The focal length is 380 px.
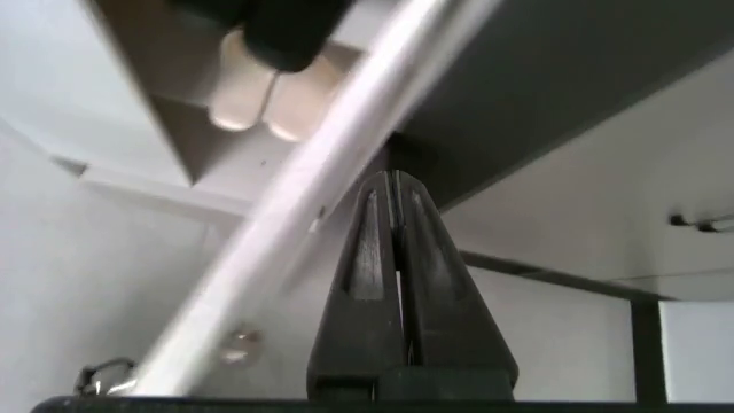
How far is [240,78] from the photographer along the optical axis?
57.3cm

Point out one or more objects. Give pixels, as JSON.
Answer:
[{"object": "open cabinet door", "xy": [301, 196]}]
